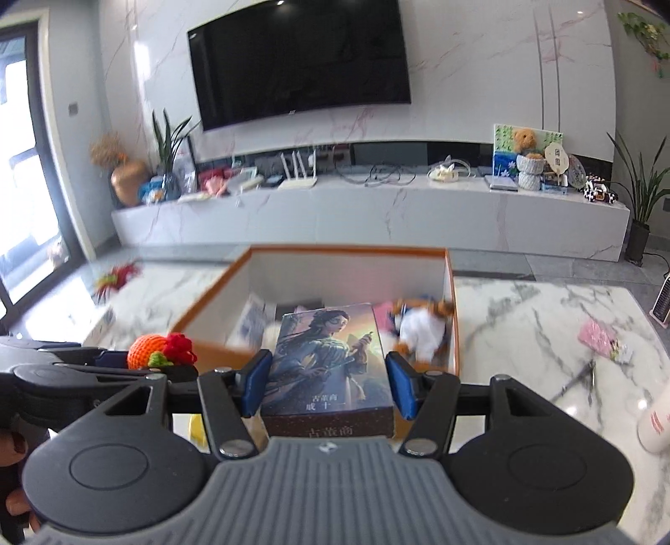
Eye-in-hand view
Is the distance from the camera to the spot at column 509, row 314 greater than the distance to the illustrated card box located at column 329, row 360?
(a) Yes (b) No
(a) Yes
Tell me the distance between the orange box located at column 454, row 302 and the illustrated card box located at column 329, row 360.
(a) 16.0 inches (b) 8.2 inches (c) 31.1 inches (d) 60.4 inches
(b) 8.2 inches
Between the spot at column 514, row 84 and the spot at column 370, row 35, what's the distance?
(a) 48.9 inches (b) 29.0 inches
(b) 29.0 inches
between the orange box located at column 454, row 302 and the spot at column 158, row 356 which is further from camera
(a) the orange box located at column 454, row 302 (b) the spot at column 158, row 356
(a) the orange box located at column 454, row 302
